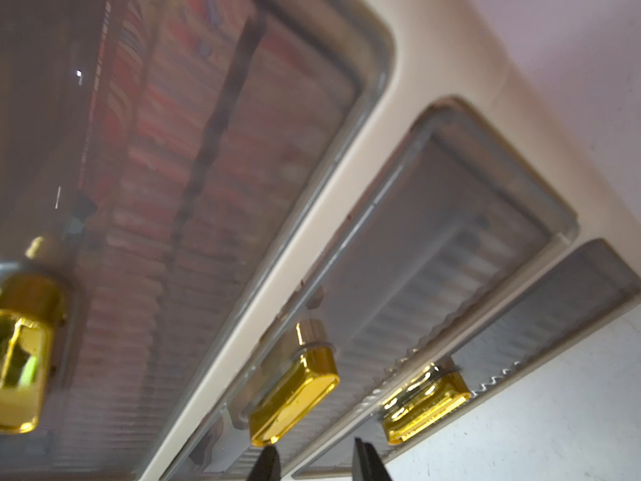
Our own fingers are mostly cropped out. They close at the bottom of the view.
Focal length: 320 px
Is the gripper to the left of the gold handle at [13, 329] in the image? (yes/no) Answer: No.
